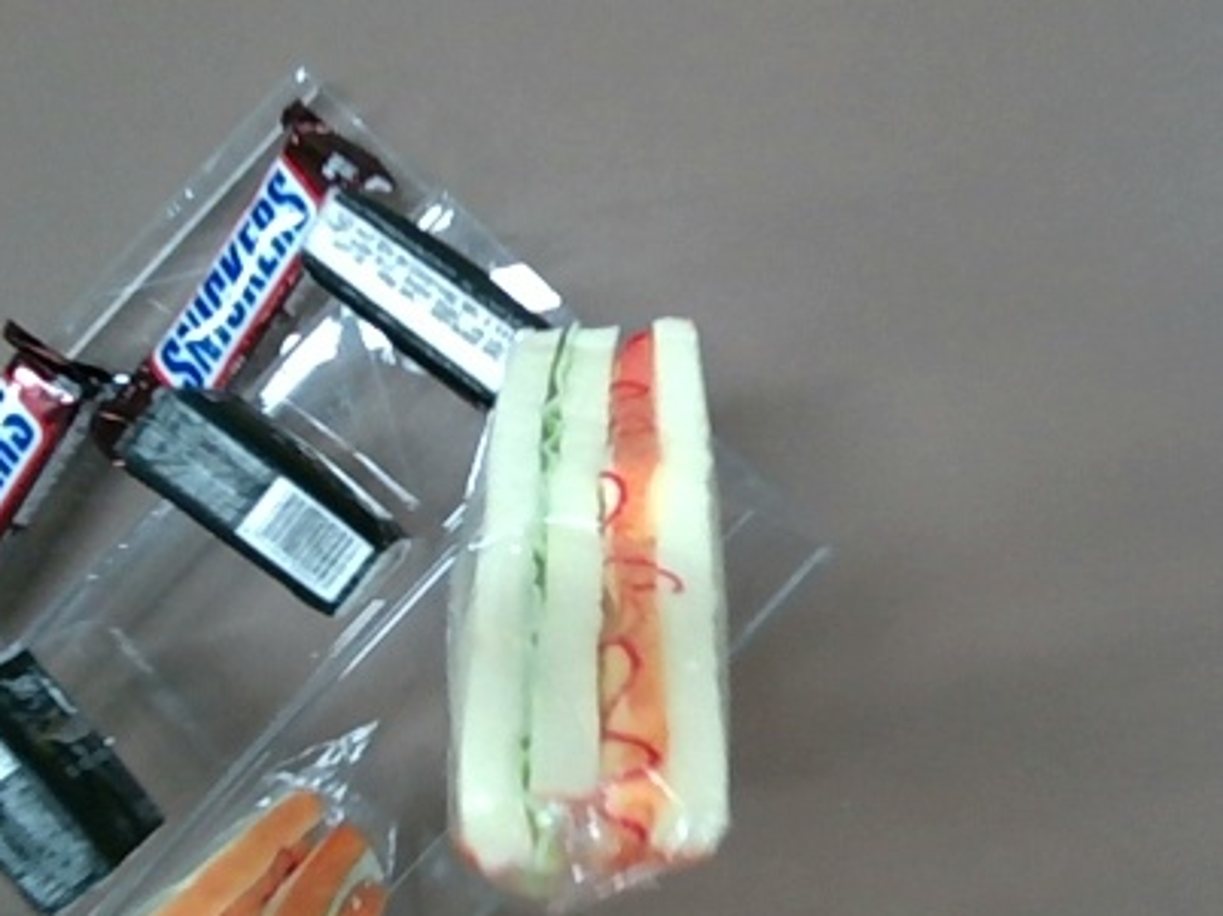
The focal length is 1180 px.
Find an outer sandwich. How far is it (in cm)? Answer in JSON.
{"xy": [594, 601], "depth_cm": 24.9}
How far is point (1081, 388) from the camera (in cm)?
46.9
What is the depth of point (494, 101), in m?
0.454
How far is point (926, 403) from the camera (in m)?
0.467
